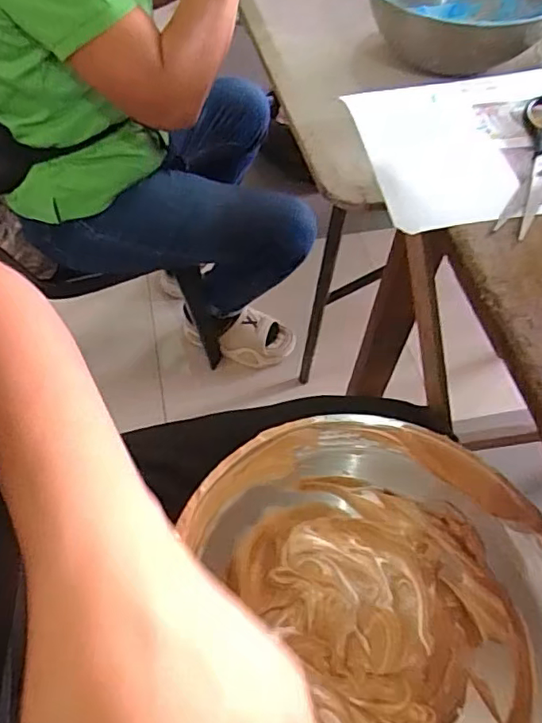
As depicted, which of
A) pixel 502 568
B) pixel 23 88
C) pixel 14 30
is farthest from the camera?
pixel 23 88

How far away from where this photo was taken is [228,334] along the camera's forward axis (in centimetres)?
127.3

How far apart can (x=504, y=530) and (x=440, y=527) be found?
42 mm

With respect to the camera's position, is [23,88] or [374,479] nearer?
[374,479]

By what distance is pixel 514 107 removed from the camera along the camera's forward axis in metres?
0.47

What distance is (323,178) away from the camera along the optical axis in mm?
611

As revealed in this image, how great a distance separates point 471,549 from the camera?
0.39 meters

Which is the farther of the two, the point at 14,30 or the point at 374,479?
the point at 14,30

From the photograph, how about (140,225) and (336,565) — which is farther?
(140,225)

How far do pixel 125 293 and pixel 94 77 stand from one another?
79.0cm

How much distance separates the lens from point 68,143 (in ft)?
2.50

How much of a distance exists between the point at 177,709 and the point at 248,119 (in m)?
1.14

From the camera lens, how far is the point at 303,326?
1.29 m

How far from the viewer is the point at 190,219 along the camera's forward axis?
848 millimetres

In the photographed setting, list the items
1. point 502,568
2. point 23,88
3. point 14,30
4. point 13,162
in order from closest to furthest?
point 502,568
point 14,30
point 23,88
point 13,162

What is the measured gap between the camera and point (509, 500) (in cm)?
36.4

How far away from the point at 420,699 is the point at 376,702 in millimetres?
34

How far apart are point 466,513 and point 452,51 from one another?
0.53m

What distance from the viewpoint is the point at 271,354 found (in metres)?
1.27

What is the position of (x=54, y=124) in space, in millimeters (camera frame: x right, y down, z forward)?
(-304, -331, 732)

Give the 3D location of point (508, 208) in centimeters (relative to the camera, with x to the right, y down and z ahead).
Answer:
(16.4, -10.9, 40.0)

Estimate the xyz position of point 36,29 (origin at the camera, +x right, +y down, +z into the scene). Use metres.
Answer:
(-0.265, -0.372, 0.582)

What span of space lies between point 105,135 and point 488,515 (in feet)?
2.33
